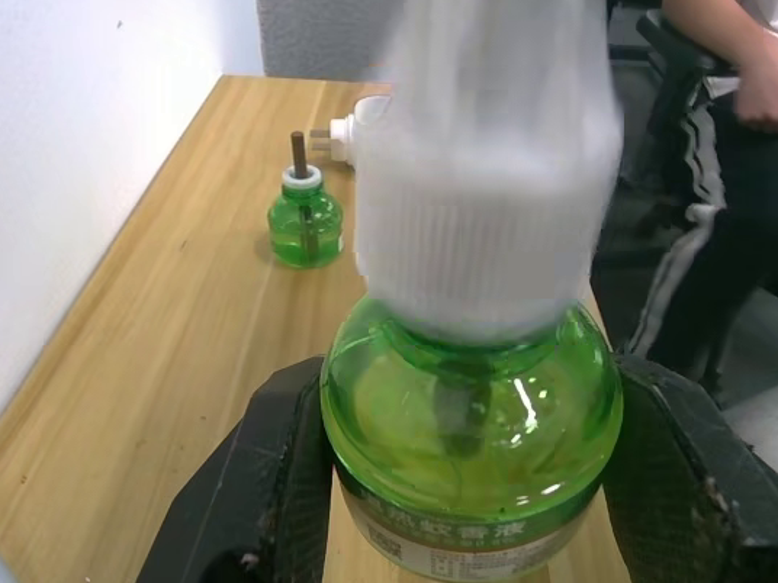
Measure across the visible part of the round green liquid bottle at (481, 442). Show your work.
Physical size ≈ 3.7 cm
Edges: (329, 438), (613, 447)
Size in pixels = √((613 - 329)² + (447 - 438)²) = 284 px
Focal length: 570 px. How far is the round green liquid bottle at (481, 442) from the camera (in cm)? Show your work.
Depth = focal length × physical size / size in pixels = 570 × 3.7 / 284 = 7.4 cm
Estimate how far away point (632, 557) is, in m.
0.078
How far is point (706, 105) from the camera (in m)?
0.871
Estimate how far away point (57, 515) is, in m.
0.208
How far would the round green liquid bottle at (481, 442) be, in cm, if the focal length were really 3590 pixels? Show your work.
Depth = focal length × physical size / size in pixels = 3590 × 3.7 / 284 = 46.8 cm
